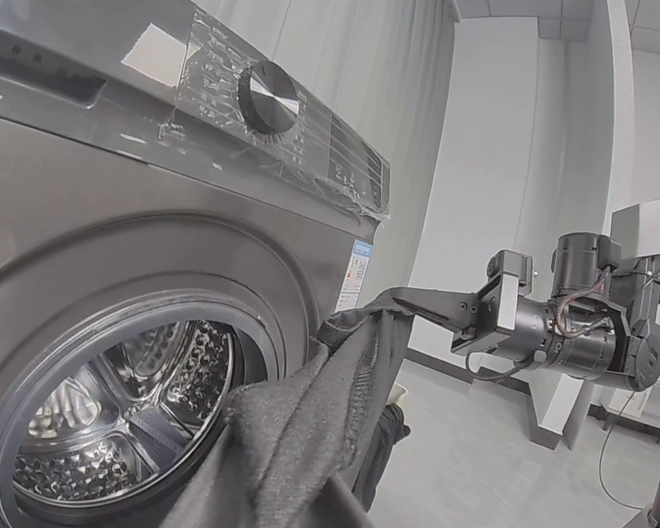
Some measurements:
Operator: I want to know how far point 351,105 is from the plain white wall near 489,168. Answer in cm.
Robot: 157.1
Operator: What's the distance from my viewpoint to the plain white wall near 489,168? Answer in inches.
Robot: 98.1
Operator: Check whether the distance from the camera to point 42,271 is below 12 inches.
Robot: Yes
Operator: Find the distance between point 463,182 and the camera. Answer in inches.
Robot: 100.9
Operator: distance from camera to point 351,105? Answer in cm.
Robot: 140.0
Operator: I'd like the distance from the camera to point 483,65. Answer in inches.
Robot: 98.6
